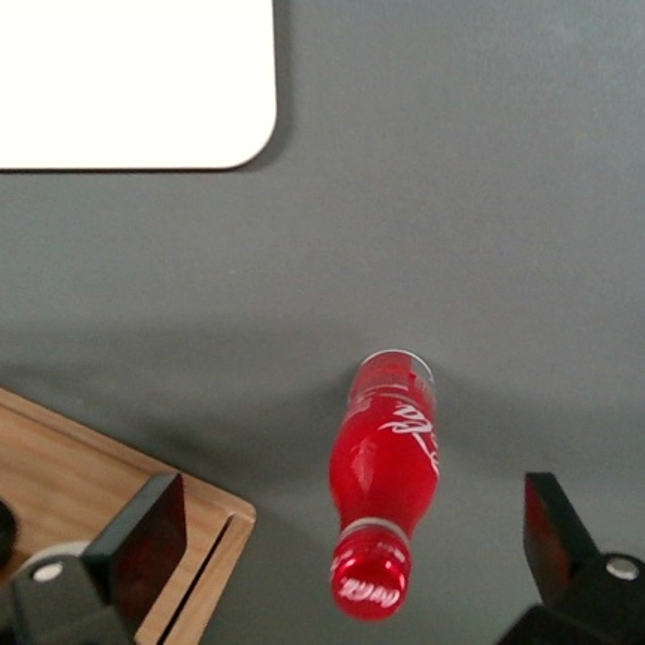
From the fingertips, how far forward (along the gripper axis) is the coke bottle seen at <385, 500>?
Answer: 78mm
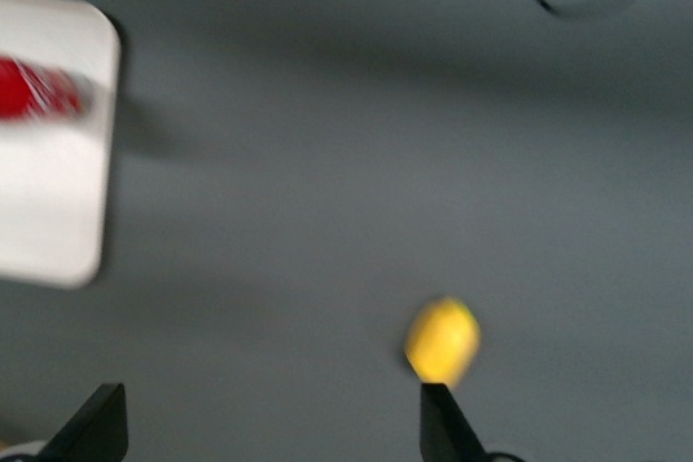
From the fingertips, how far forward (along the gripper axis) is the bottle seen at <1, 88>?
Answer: 219mm
